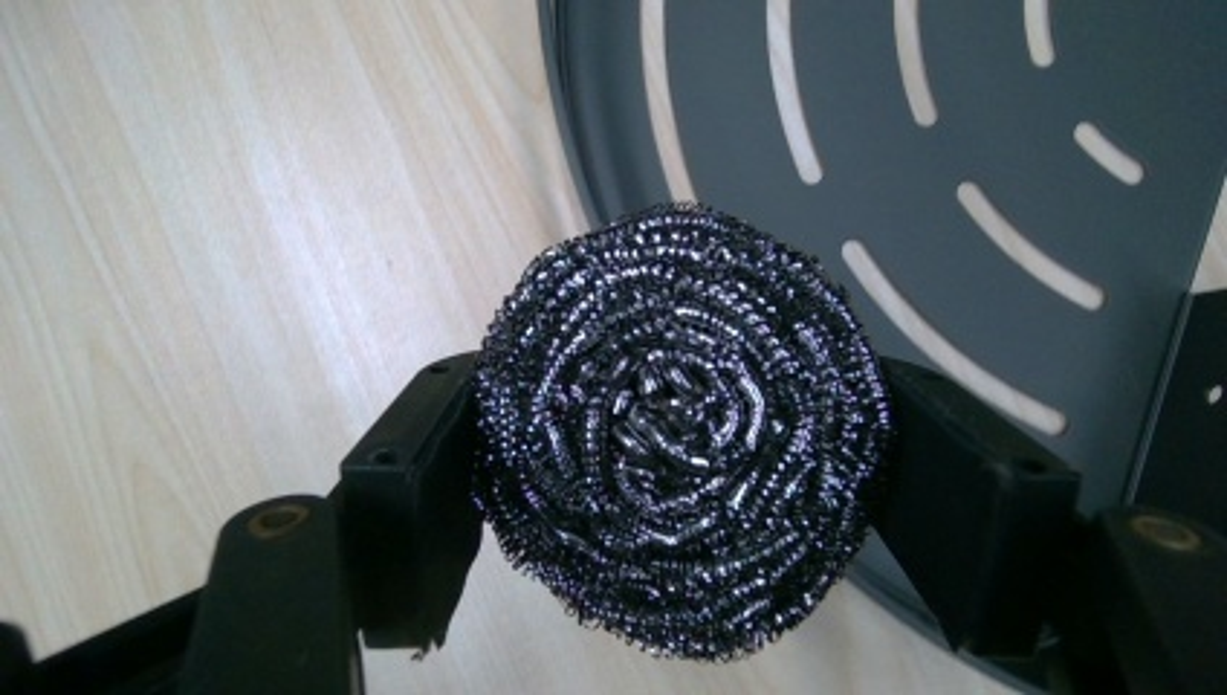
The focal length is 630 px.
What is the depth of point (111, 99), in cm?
20.9
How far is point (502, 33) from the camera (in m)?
0.204
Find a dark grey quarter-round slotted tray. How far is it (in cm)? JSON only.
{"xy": [1130, 79], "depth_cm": 19.5}
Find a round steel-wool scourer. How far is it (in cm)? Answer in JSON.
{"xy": [684, 403], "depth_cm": 7.8}
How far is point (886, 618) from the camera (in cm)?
19.4
